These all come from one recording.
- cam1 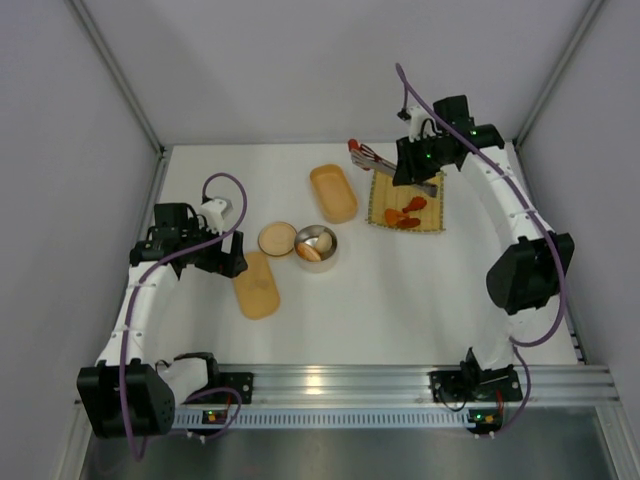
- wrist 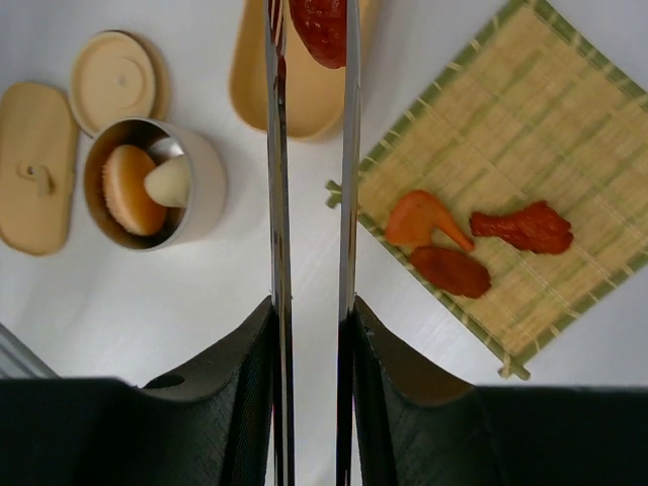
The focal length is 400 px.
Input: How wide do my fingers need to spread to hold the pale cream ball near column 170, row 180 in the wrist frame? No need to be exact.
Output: roughly 0.04m
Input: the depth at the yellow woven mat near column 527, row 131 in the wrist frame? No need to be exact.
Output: The camera is 0.31m from the yellow woven mat near column 527, row 131 in the wrist frame.
